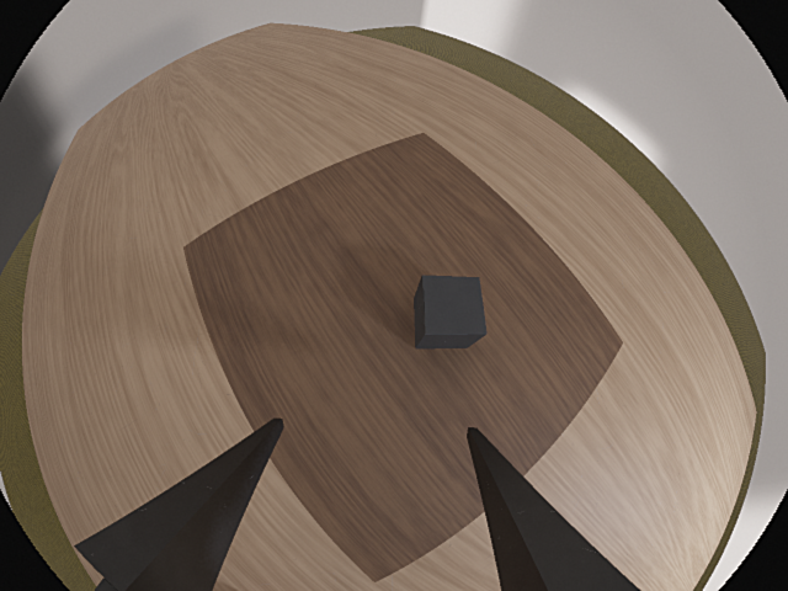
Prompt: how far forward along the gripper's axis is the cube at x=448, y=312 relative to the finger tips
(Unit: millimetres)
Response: 47 mm

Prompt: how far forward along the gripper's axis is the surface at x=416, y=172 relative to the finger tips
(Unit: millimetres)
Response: 160 mm

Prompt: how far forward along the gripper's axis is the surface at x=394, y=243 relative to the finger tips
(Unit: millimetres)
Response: 112 mm

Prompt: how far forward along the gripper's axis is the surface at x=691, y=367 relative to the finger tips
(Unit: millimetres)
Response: 73 mm

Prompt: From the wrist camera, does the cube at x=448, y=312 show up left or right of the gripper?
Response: right

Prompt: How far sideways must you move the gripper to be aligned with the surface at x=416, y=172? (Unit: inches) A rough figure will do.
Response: 1 in right

